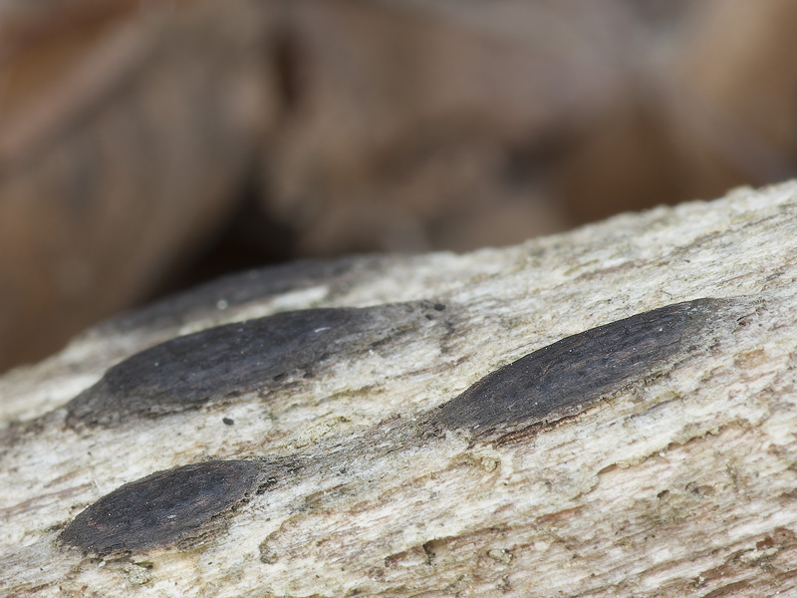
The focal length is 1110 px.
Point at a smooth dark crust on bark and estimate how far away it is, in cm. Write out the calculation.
Location: (236, 360)
Endpoints: (66, 408), (430, 306)
Span in pixels = √((430 - 66)² + (408 - 306)²) = 378 px
Actual span ≈ 1.2 cm
Distance = focal length · actual span / span in pixels = 1110 · 1.2 / 378 = 3.5 cm
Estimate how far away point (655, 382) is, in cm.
3.1
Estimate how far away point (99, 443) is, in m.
0.03
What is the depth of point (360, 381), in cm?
3.4
